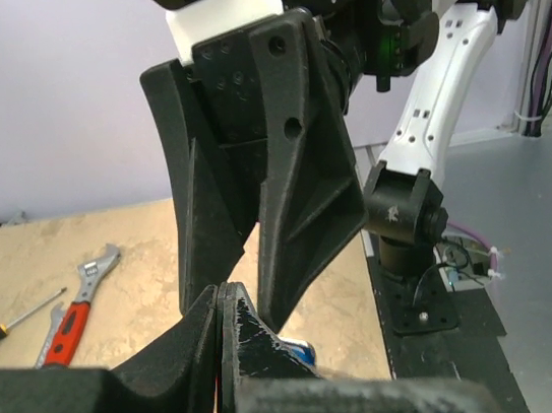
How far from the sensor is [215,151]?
0.717 feet

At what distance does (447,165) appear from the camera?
71.3cm

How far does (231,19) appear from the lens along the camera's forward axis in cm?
20.0

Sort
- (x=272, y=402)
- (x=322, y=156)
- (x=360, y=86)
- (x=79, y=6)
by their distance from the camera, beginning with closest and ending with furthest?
(x=272, y=402)
(x=322, y=156)
(x=79, y=6)
(x=360, y=86)

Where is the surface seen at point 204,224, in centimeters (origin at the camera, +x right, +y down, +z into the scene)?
(-3.4, 0.9, 20.4)

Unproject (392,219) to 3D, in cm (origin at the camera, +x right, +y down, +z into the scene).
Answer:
(12.1, 1.4, 46.7)

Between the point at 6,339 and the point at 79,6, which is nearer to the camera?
the point at 6,339

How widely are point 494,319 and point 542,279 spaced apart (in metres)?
0.08

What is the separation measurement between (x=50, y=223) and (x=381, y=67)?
728 millimetres

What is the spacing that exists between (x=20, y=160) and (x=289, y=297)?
0.81 m

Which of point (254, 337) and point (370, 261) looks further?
point (370, 261)

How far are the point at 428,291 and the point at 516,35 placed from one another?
1.375ft

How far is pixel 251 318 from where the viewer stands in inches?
4.44

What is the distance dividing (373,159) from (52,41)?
556 mm

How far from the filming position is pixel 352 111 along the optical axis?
0.76 meters

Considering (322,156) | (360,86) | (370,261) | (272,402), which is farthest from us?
(360,86)

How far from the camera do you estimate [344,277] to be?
581 mm

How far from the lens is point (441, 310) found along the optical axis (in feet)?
1.65

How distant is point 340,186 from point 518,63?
632 mm

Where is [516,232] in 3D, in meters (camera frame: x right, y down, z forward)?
(0.307, 0.034, 0.579)

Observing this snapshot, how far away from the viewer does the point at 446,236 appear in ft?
1.95

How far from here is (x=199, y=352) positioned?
0.292 feet

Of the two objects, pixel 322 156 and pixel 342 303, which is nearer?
pixel 322 156
